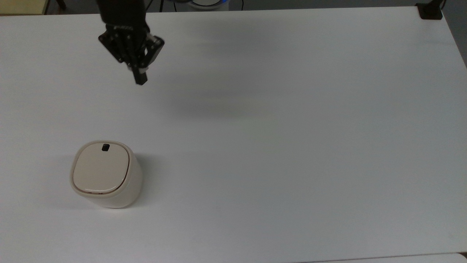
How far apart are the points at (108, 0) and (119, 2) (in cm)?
1.6
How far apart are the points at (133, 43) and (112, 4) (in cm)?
7.5
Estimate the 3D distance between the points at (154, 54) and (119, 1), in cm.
10.1
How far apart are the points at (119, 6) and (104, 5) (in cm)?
2.3
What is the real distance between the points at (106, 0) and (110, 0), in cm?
0.7
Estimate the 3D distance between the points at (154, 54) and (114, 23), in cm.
7.9
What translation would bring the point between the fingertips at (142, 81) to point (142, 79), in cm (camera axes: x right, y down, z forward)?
0.4, -0.3, -1.5
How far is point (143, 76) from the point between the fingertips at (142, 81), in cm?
2.4
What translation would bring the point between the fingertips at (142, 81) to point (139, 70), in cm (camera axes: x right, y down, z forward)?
0.3, -1.6, -2.7
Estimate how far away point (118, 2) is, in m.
0.497
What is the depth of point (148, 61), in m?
0.576
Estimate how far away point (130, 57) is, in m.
0.589
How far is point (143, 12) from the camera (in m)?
0.534
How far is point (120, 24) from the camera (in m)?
0.520
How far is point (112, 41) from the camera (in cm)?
58.9
